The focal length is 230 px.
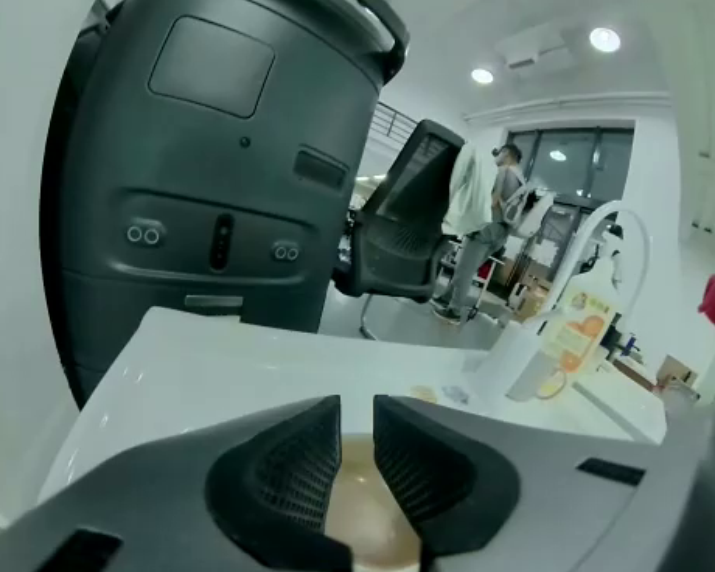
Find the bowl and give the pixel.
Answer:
[359, 502]

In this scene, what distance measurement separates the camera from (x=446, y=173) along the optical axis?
0.703m

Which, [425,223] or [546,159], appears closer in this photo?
[425,223]

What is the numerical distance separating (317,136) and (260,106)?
0.359ft

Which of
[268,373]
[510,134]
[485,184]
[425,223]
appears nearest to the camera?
[268,373]

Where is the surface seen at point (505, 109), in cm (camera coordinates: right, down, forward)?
(366.4, -433.0, 439.5)

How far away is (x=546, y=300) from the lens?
27.7 cm

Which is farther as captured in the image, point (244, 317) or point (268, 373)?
point (244, 317)

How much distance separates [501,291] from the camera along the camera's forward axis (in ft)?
15.260

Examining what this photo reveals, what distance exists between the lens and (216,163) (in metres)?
0.283

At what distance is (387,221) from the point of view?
79.0 centimetres

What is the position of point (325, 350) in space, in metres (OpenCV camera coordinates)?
(-0.036, 0.074, 0.261)

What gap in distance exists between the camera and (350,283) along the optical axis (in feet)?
2.587

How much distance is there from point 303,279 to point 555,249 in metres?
5.598

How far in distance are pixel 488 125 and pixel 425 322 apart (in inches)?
255.49

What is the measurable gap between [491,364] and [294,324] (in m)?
0.396

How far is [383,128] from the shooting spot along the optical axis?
4856 mm

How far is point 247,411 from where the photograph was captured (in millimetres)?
167
